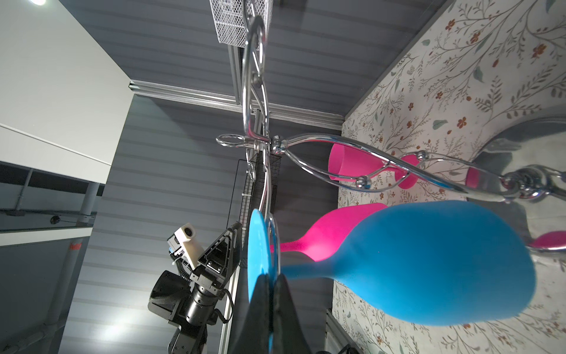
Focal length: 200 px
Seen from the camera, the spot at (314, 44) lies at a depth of 56.7 cm.
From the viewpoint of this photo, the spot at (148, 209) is 78.4 cm away.
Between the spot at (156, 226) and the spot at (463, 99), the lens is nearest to the spot at (463, 99).
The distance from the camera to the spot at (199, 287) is 37.6 cm.
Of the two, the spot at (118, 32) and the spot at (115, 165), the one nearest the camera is the spot at (118, 32).
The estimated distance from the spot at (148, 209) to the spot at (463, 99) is 96.2 cm.
